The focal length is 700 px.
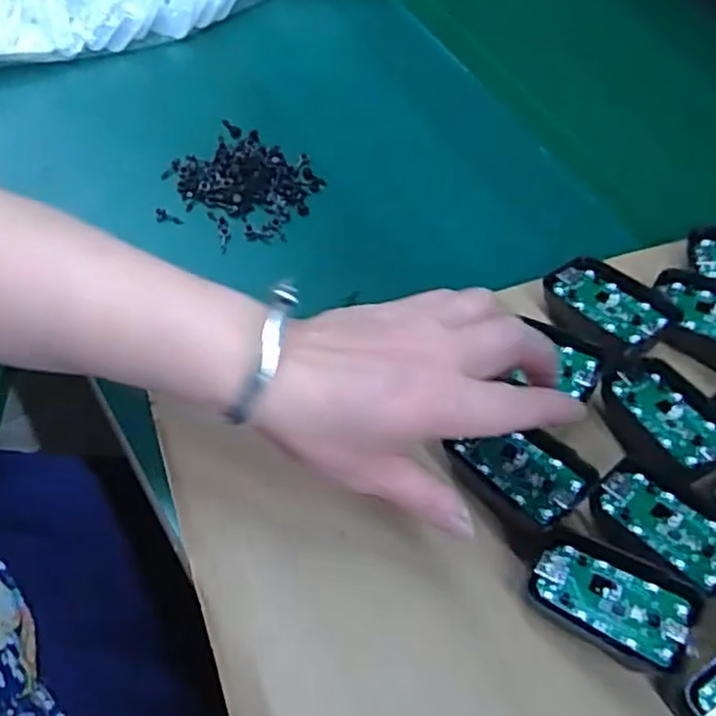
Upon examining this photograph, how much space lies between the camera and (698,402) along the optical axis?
0.395 m

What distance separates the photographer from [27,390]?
1.107 m

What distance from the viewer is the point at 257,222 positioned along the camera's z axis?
1.448 feet

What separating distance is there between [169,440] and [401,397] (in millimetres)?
152

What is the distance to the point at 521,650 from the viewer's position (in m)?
0.344

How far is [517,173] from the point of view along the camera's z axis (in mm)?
498

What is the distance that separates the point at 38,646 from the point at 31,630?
1.0 centimetres

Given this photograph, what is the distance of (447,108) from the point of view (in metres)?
0.522

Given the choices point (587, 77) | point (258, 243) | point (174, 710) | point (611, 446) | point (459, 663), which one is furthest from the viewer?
point (587, 77)

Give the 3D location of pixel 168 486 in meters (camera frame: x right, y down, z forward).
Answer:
(-0.100, 0.066, 0.358)

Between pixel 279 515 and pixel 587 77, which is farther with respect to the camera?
pixel 587 77

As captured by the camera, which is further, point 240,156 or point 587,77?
point 587,77

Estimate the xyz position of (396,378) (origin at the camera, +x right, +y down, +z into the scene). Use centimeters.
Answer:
(1.4, 0.7, 27.7)

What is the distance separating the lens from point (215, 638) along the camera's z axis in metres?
0.328

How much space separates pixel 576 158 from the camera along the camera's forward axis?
0.510m

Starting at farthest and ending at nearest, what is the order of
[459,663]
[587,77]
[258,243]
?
[587,77] > [258,243] > [459,663]

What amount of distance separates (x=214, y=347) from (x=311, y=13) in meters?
0.382

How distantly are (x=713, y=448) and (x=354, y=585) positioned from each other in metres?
0.193

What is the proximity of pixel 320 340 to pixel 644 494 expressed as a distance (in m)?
0.195

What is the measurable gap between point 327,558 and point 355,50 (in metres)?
0.384

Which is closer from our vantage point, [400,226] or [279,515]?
[279,515]

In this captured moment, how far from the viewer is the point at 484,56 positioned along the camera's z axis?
55.5cm

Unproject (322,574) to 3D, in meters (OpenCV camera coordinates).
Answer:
(-0.019, 0.106, 0.349)
